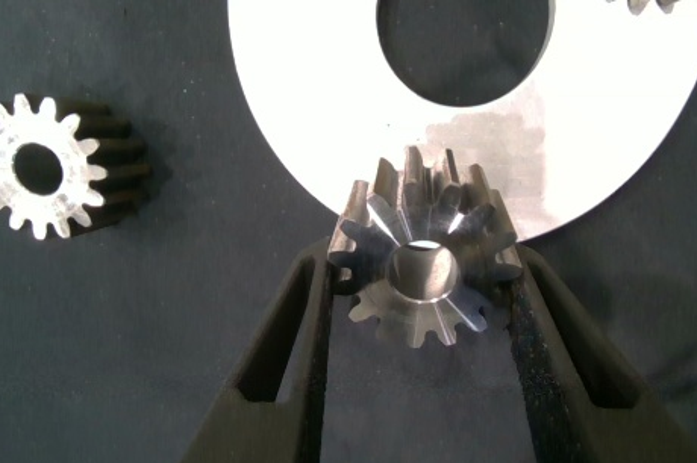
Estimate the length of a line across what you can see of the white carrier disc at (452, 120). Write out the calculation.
True size ≈ 12.8 cm
Edges: (255, 120), (676, 120)
Apparent size = 676 - 255 = 421 px
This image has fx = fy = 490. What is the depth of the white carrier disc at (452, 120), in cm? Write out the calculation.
Depth = focal length · true size / apparent size = 490 · 12.8 / 421 = 14.9 cm
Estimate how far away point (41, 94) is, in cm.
16.1
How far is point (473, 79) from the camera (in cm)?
15.0
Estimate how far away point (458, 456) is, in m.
0.19
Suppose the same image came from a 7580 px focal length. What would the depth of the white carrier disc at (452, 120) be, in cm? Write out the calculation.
Depth = focal length · true size / apparent size = 7580 · 12.8 / 421 = 230.5 cm
